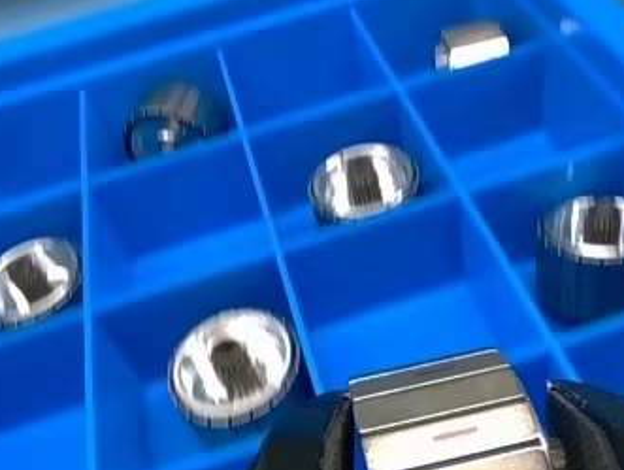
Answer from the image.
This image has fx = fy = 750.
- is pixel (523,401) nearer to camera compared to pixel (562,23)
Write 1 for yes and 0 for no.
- 1
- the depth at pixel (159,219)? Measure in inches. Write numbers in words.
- Nine inches.
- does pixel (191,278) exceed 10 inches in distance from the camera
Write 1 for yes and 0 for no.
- 0
